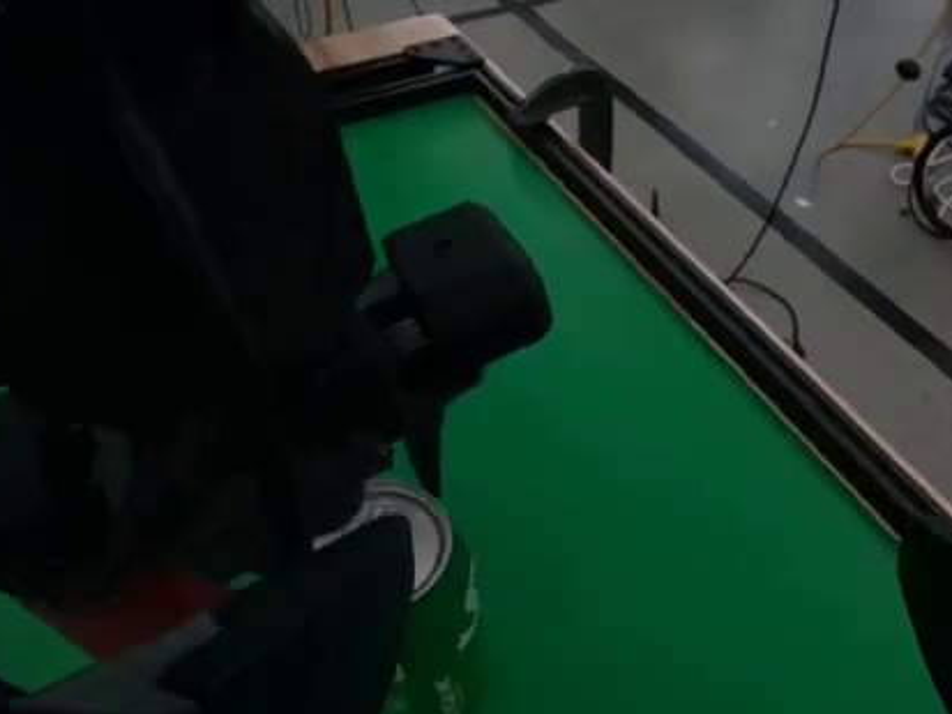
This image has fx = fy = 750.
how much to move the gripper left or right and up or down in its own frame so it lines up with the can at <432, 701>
Go 6.7 centimetres left and 16.1 centimetres down.
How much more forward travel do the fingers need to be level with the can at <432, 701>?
Still 15.0 centimetres.
